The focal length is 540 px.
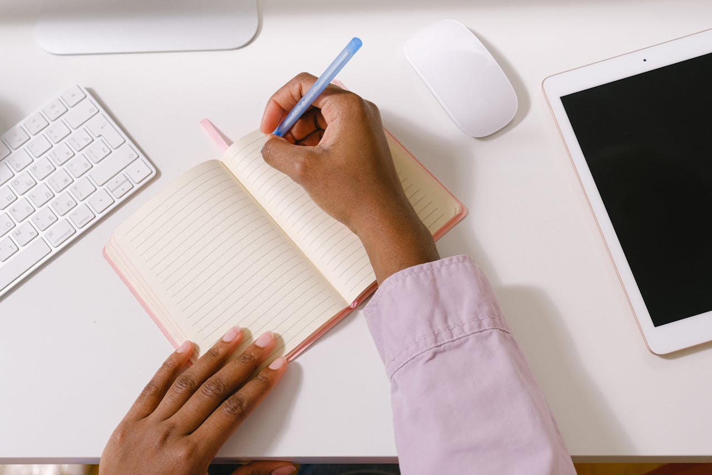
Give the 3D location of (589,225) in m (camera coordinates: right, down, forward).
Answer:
(0.26, -0.01, 0.61)

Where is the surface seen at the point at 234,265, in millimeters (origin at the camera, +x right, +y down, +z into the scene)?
(-130, 30, 581)

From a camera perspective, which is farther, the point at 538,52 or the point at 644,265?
the point at 538,52

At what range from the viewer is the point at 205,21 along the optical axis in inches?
26.8

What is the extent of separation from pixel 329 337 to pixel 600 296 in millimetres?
293

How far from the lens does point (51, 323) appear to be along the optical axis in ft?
1.93

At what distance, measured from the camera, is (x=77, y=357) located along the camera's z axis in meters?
0.57

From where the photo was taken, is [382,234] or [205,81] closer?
[382,234]

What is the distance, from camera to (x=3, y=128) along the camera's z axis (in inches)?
25.4

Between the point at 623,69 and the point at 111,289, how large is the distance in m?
0.63

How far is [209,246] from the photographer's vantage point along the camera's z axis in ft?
1.93

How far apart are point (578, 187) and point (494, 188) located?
0.10m

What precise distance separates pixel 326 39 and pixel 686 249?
1.57 ft

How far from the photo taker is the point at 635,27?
684mm

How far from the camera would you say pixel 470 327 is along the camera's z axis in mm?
502

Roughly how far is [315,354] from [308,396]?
1.7 inches

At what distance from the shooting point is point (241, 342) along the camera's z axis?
565 millimetres

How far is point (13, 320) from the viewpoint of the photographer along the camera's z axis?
0.59 meters

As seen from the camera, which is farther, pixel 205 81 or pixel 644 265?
pixel 205 81

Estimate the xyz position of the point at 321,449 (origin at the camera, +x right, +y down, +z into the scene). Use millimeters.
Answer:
(-34, 209, 536)

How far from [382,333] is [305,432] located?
0.13 meters
